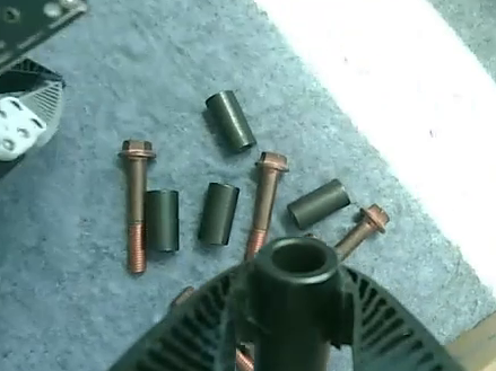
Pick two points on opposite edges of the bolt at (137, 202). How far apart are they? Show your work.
True size ≈ 7.4 cm
Edge pixels: (137, 140), (137, 273)
Size in pixels = 273 − 140 = 133 px
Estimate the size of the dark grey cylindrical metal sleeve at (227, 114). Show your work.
True size ≈ 3.5 cm
Edge pixels: (217, 94), (245, 149)
Size in pixels = √((245 − 217)² + (149 − 94)²) = 62 px
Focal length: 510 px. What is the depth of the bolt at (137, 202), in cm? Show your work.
Distance from the camera = focal length × true size / size in pixels = 510 × 7.4 / 133 = 28.4 cm
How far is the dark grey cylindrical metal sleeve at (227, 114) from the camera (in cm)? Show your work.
Distance from the camera = focal length × true size / size in pixels = 510 × 3.5 / 62 = 28.8 cm
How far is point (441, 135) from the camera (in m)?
0.327
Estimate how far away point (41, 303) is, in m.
0.279
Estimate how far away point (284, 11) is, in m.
0.316
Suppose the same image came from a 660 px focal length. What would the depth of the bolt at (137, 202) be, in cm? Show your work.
Distance from the camera = focal length × true size / size in pixels = 660 × 7.4 / 133 = 36.7 cm
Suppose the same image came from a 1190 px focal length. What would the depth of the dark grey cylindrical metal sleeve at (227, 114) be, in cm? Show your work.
Distance from the camera = focal length × true size / size in pixels = 1190 × 3.5 / 62 = 67.2 cm
